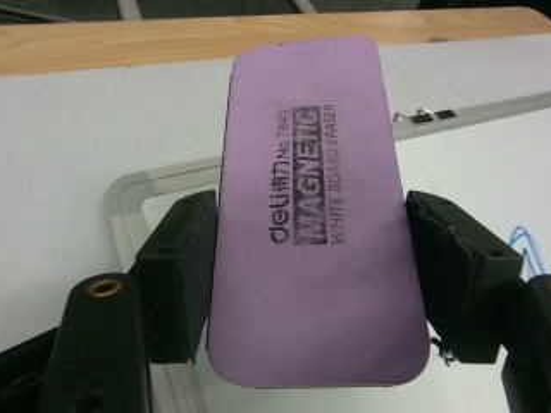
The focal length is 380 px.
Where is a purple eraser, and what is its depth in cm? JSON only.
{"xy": [319, 324], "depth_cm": 8.6}
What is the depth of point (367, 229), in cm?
9.3
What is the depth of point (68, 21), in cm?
133.0
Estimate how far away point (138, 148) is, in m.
0.230
